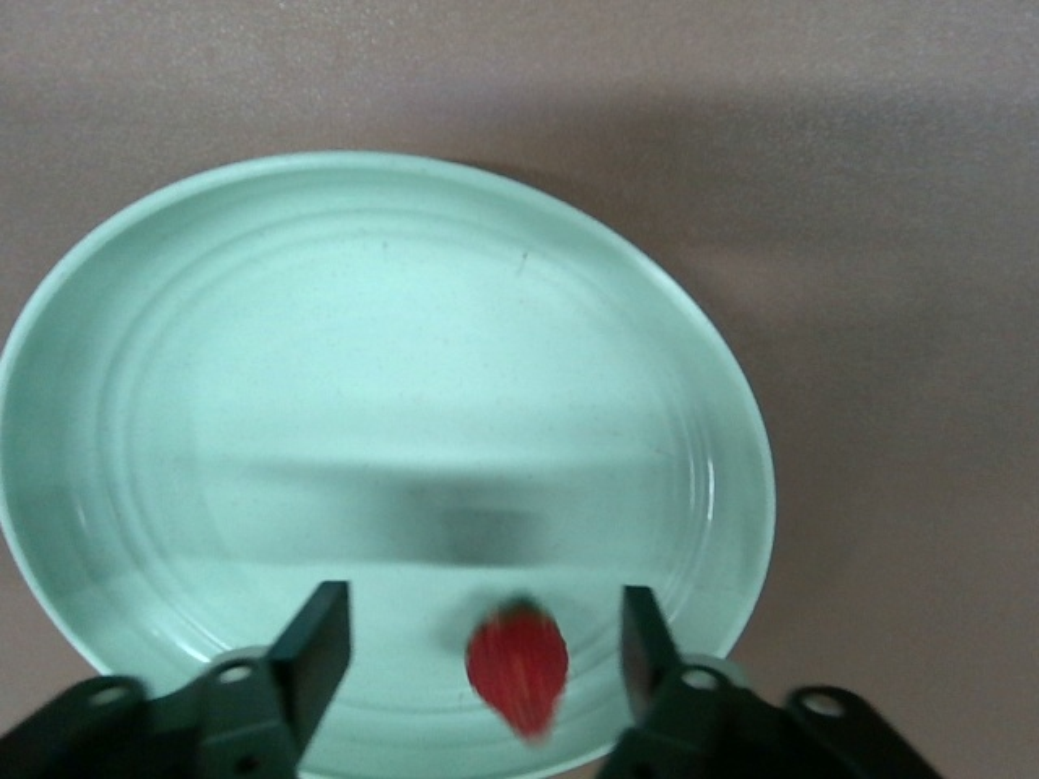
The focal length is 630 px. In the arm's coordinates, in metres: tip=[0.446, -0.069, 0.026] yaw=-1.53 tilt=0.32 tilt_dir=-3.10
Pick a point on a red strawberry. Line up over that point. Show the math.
Red strawberry: pixel (517, 661)
Spot straight below the gripper: (490, 561)
Offset right in the picture ~ 0.008 m
Offset up in the picture ~ -0.026 m
Picture right, in the arm's axes = (cos(yaw), sin(yaw)) = (cos(-1.53), sin(-1.53)) = (0.041, -0.999)
Picture up, in the arm's axes = (-sin(yaw), cos(yaw)) = (0.999, 0.041)
Move = offset right * picture right + offset up * picture up = 0.008 * (0.041, -0.999) + (-0.026) * (0.999, 0.041) = (-0.026, -0.009) m
New position = tip + move = (0.446, -0.069) + (-0.026, -0.009) = (0.420, -0.078) m
Length of the move = sqrt((-0.026)**2 + (-0.009)**2) = 0.028 m
Lined up to begin with (within 0.02 m)? 0.028 >= 0.02, so no
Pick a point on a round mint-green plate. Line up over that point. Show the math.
Round mint-green plate: pixel (395, 374)
Spot straight below the gripper: (490, 561)
Offset right in the picture ~ -0.022 m
Offset up in the picture ~ 0.062 m
Picture right, in the arm's axes = (cos(yaw), sin(yaw)) = (cos(-1.53), sin(-1.53)) = (0.041, -0.999)
Picture up, in the arm's axes = (-sin(yaw), cos(yaw)) = (0.999, 0.041)
Move = offset right * picture right + offset up * picture up = -0.022 * (0.041, -0.999) + 0.062 * (0.999, 0.041) = (0.061, 0.025) m
New position = tip + move = (0.446, -0.069) + (0.061, 0.025) = (0.507, -0.044) m
Length of the move = sqrt(0.061**2 + 0.025**2) = 0.066 m
Lined up to begin with (within 0.02 m)? 0.066 >= 0.02, so no
